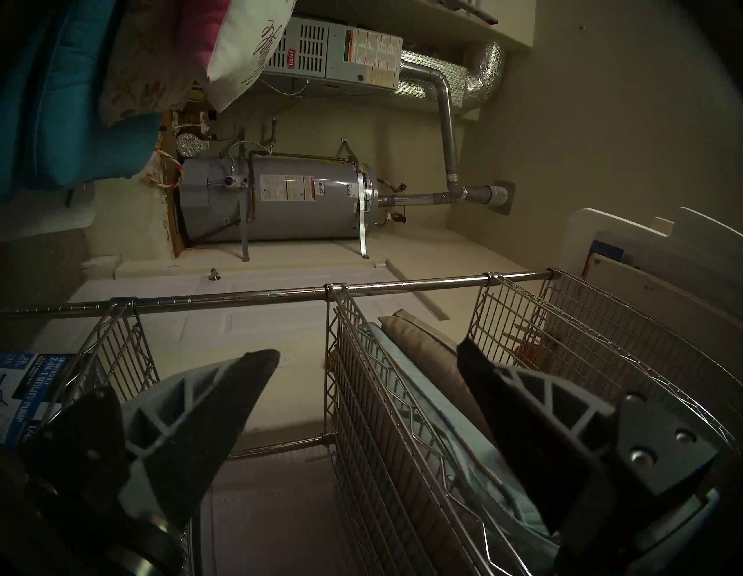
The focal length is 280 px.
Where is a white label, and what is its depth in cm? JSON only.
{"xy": [295, 189], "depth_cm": 196.2}
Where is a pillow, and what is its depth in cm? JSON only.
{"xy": [424, 345], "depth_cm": 46.8}
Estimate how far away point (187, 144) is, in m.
1.709
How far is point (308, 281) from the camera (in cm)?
171.0
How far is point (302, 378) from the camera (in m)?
0.980
